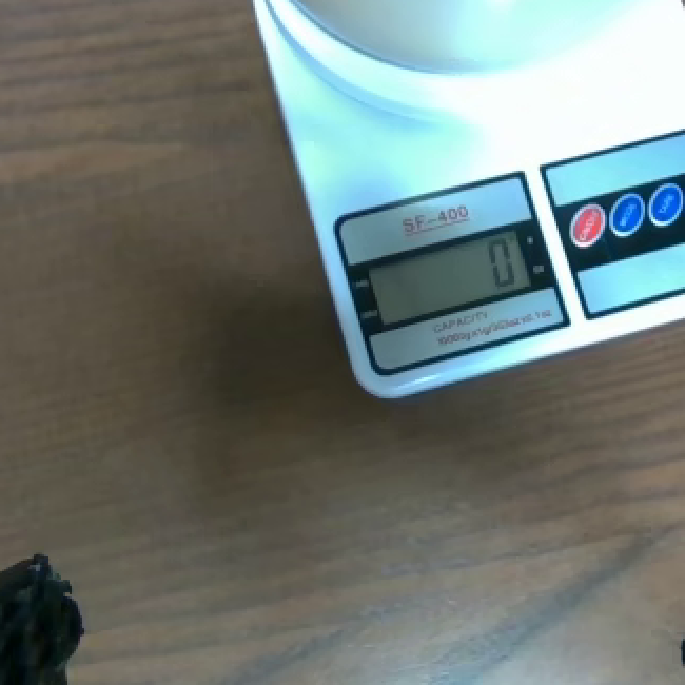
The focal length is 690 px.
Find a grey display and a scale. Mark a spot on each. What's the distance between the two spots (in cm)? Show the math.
Grey display: at (473, 272), depth ≈ 22.7 cm
Scale: at (538, 211), depth ≈ 23.1 cm
Difference across the image ≈ 3.1 cm
Depth difference = 23.1 − 22.7 = 0.4 cm
Straight-line distance = √(difference across the image² + depth difference²) = √(3.1² + 0.4²) = 3.1 cm
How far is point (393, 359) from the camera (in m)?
0.223
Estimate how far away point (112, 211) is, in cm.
24.9
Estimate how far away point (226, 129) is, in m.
0.257
